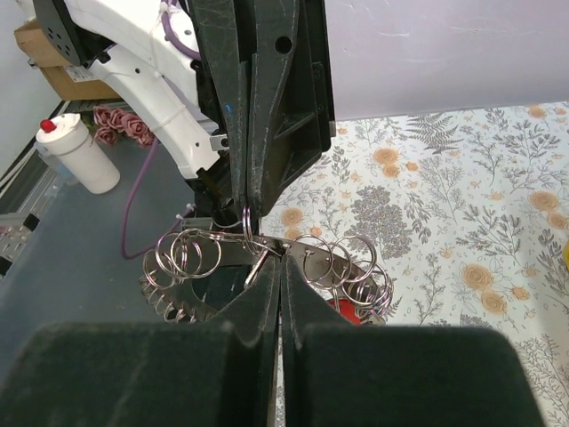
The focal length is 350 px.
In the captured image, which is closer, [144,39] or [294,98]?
[294,98]

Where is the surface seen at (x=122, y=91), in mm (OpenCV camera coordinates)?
(-210, -163, 448)

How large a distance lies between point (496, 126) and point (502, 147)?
6.0 cm

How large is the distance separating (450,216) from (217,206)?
14.70 inches

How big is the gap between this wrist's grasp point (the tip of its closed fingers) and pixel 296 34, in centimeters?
10.7

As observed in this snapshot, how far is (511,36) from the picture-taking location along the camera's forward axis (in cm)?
64.2

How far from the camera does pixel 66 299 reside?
61.5 centimetres

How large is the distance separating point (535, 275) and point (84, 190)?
87.9 cm

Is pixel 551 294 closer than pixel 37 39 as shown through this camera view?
Yes

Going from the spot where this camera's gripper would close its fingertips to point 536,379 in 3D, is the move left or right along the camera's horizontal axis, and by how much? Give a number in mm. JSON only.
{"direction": "right", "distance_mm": 296}

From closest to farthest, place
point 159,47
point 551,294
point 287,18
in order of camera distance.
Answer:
point 287,18, point 159,47, point 551,294

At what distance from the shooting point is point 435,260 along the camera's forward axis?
521mm

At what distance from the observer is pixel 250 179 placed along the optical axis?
14.6 cm

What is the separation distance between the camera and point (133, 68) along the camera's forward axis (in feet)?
1.437

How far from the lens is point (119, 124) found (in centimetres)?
81.2

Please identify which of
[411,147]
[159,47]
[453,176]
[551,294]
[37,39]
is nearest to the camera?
[159,47]

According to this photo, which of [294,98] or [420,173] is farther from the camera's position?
[420,173]

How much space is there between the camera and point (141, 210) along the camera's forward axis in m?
0.715

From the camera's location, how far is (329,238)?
58.2cm

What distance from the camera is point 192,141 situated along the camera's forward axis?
50.0 cm

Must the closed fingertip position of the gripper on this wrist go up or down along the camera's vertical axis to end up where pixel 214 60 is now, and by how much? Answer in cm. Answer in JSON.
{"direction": "up", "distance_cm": 9.5}

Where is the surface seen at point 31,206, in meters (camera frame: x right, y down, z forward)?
(-0.586, -0.025, 0.799)

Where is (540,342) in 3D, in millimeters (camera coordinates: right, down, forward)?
(315, 154, 427)

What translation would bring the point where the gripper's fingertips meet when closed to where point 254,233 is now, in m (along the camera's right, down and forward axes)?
(-0.012, -0.012, 0.010)

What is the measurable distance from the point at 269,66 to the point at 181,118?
0.360 m

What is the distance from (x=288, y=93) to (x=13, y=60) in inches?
114.72

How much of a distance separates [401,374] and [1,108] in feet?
9.660
